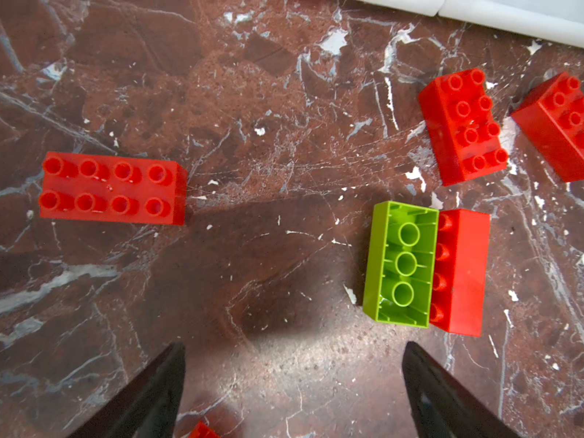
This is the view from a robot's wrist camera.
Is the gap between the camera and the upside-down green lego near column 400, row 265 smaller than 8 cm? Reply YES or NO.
NO
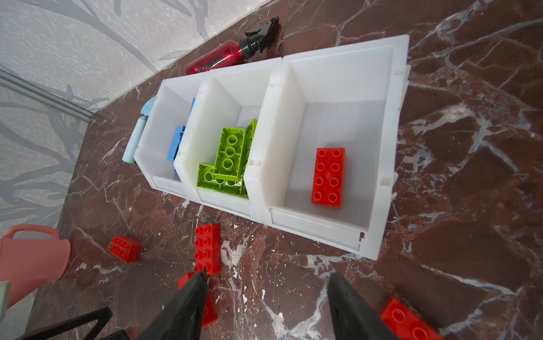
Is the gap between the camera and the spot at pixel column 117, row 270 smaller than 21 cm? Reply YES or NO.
NO
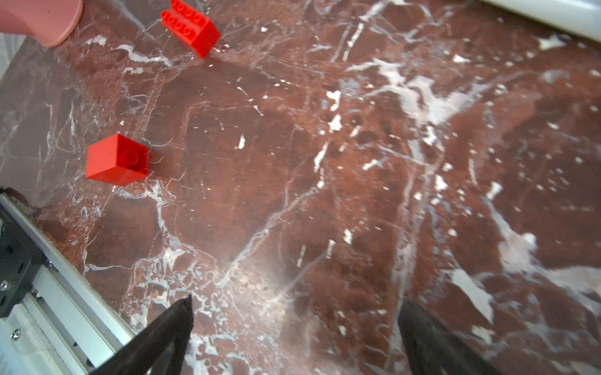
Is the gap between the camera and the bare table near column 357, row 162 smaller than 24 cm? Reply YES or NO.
YES
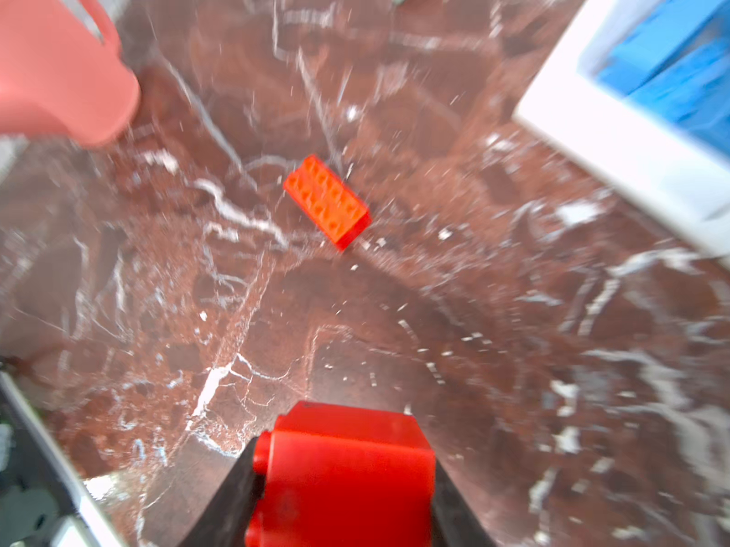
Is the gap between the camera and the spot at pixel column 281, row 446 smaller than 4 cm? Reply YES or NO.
NO
